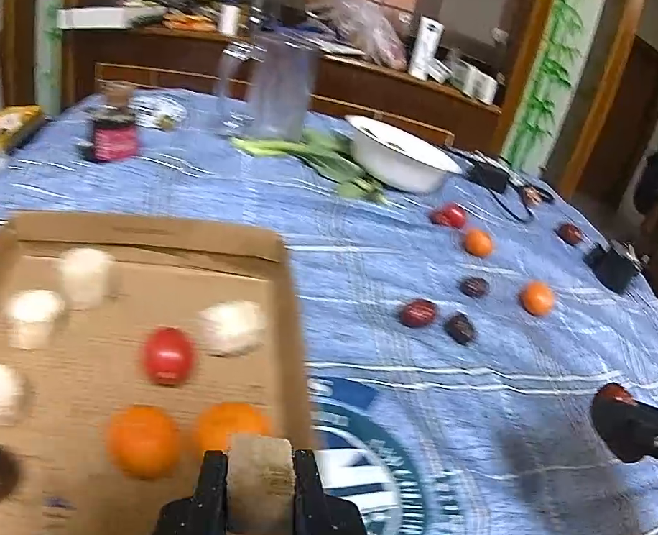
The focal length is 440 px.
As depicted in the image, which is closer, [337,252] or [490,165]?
[337,252]

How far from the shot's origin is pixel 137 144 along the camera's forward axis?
449 millimetres

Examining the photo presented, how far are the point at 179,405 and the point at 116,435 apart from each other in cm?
5.0

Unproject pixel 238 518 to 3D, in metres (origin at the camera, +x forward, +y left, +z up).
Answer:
(0.096, 0.021, -0.062)

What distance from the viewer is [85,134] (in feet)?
1.53

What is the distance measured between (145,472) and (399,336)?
0.20 metres

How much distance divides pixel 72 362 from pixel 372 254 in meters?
0.26

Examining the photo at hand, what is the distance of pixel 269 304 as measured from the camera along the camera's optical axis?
0.980 ft

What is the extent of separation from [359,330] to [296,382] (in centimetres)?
9.0

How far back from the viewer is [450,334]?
0.33 metres

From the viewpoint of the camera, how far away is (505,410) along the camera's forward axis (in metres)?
0.28

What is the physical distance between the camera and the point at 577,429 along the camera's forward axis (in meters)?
0.29

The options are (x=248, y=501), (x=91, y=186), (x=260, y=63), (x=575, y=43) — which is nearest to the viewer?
(x=248, y=501)

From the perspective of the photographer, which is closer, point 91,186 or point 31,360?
point 31,360

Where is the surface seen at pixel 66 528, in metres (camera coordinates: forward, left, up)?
(0.138, 0.110, -0.108)

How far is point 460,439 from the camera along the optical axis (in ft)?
0.81

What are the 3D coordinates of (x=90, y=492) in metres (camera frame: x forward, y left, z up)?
(0.156, 0.104, -0.097)

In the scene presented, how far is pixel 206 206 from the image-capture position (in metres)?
0.38

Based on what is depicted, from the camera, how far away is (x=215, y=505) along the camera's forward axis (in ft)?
0.28

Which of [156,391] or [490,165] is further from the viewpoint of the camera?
[490,165]

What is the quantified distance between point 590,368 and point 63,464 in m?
0.42

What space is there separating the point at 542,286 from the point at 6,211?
0.49 metres

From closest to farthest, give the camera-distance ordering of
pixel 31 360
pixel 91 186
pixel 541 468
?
1. pixel 31 360
2. pixel 541 468
3. pixel 91 186
